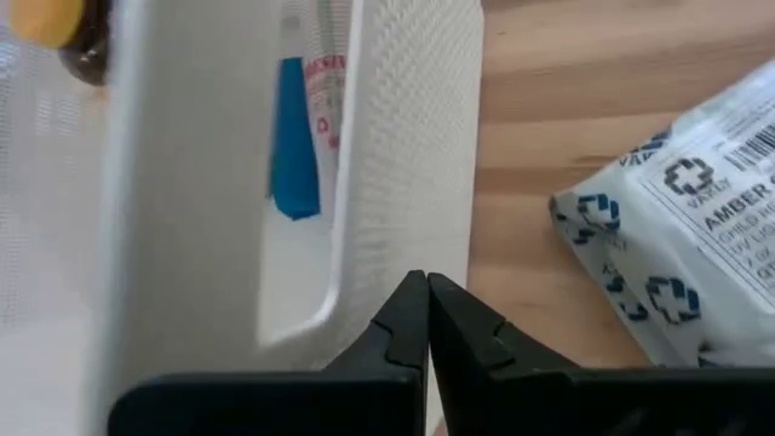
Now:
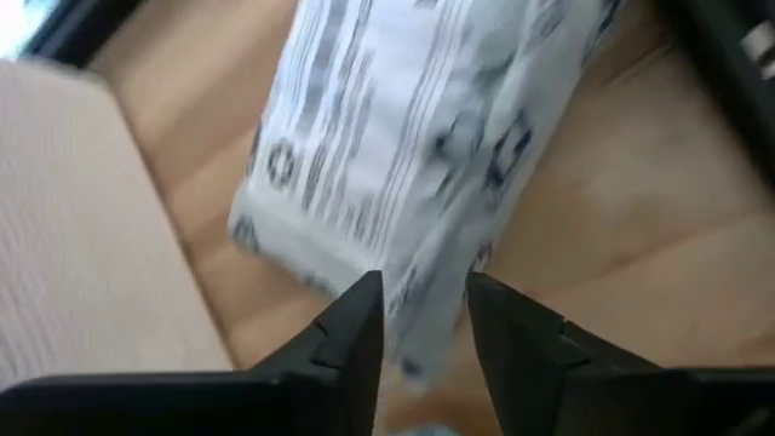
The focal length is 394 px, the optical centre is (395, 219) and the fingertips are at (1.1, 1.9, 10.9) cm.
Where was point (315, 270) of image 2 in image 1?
[686, 280]
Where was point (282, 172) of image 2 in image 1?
[688, 183]
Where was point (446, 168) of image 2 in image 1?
out of view
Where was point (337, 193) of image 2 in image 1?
[760, 232]
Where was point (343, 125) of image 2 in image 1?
out of view
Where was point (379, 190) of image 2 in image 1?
out of view
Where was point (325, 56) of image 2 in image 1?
out of view
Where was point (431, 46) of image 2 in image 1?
out of view
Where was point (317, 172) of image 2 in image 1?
[744, 205]
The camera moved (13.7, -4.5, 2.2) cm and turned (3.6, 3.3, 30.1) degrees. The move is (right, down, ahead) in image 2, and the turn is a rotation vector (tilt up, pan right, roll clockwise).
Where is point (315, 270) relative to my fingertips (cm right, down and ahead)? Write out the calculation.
Match in image 1: (686, 280)
Lens distortion: small
With the camera's turn undone = (686, 280) rotated by (-3.6, -3.3, -30.1) degrees = (651, 158)
Parallax in x = 651 - 315 = 336 px
Pixels from centre = 651 - 395 = 256 px
Depth = (focal length × move right - pixels from centre × move ahead) / parallax = (394 × 13.7 - 256 × 2.2) / 336 = (5397.8 - 563.2) / 336 = 4834.6 / 336 = 14.4 cm
Right of the camera = (x - centre x) × depth / focal length = (315 - 395) × 14.4 / 394 = -2.9 cm
Down from the camera = (y - centre y) × depth / focal length = (270 - 219) × 14.4 / 394 = 1.9 cm
From the fingertips = (right, down, depth) - fingertips = (-2.9, 1.9, 14.4) - (1.1, 1.9, 10.9) = (-4.0, 0.0, 3.5) cm
If I closed now, would that point be between the fingertips? no
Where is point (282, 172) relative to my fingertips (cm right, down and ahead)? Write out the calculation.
Match in image 1: (688, 183)
Lens distortion: small
With the camera's turn undone = (688, 183) rotated by (-3.6, -3.3, -30.1) degrees = (604, 79)
Parallax in x = 604 - 282 = 322 px
Pixels from centre = 604 - 395 = 209 px
Depth = (focal length × move right - pixels from centre × move ahead) / parallax = (394 × 13.7 - 209 × 2.2) / 322 = (5397.8 - 459.8) / 322 = 4938 / 322 = 15.3 cm
Right of the camera = (x - centre x) × depth / focal length = (282 - 395) × 15.3 / 394 = -4.4 cm
Down from the camera = (y - centre y) × depth / focal length = (172 - 219) × 15.3 / 394 = -1.8 cm
From the fingertips = (right, down, depth) - fingertips = (-4.4, -1.8, 15.3) - (1.1, 1.9, 10.9) = (-5.5, -3.7, 4.4) cm
If I closed now, would that point be between the fingertips? no
